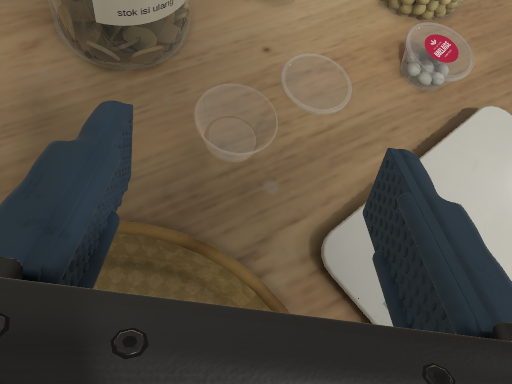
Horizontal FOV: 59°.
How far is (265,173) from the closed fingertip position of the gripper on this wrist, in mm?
176

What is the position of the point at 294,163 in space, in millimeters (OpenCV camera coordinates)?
(29, -21, 337)

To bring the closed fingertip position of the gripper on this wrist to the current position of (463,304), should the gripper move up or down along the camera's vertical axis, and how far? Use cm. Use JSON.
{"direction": "down", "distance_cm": 3.3}

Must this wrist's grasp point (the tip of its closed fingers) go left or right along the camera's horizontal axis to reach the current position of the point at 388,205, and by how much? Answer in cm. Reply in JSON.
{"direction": "right", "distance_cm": 4.1}

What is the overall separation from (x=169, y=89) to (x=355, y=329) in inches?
11.99

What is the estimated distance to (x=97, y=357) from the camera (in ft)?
0.19

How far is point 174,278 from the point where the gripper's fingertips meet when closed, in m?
0.15

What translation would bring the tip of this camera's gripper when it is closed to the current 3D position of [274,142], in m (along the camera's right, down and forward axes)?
(0.014, -0.027, 0.188)

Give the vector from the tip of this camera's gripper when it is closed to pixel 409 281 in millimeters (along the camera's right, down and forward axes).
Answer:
(40, 34, -34)

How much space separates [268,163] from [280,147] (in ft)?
0.06

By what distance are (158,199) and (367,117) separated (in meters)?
0.18

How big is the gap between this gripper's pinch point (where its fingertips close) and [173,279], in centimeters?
15.1

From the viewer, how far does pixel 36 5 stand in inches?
14.00

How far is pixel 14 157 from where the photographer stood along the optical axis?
0.30 meters

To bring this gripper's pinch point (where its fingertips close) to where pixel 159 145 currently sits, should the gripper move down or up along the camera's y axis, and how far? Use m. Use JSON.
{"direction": "up", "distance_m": 0.023}

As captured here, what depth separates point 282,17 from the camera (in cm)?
39.9

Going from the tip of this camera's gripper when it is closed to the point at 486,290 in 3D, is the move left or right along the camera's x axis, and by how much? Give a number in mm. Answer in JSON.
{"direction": "right", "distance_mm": 49}

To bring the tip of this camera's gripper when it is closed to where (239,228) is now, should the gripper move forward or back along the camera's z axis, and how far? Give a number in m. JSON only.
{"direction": "forward", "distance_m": 0.153}

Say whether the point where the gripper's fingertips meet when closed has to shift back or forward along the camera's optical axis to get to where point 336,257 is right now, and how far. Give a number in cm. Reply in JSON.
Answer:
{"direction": "forward", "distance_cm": 13.8}

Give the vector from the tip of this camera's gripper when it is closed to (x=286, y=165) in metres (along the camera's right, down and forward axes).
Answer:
(0.022, -0.010, 0.182)
